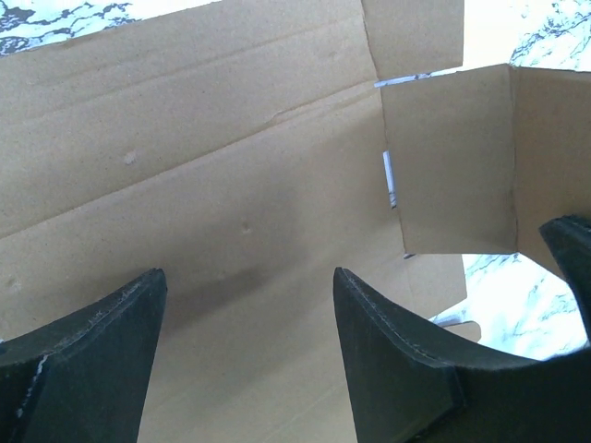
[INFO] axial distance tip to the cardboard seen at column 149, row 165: 2.7 centimeters
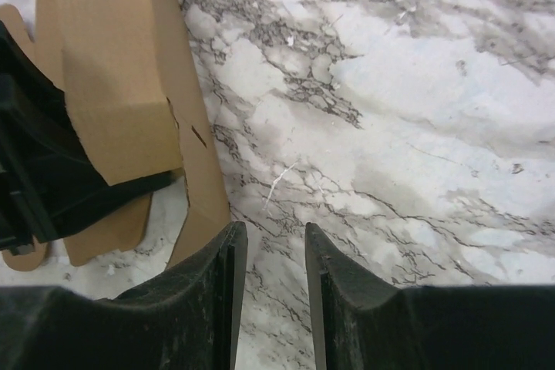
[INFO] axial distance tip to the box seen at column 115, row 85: 6.0 centimeters
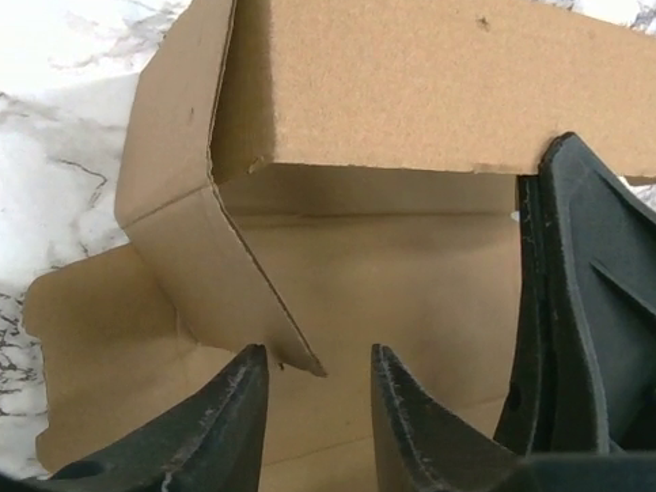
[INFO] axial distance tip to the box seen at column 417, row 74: 4.6 centimeters
